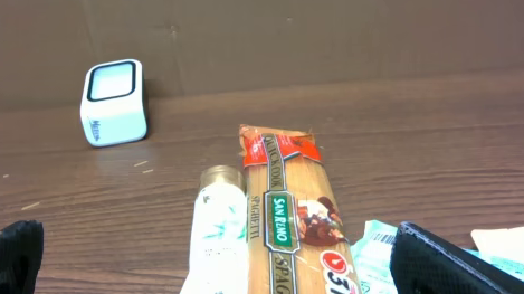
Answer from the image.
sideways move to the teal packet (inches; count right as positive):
+5
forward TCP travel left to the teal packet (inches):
5
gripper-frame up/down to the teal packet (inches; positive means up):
-6
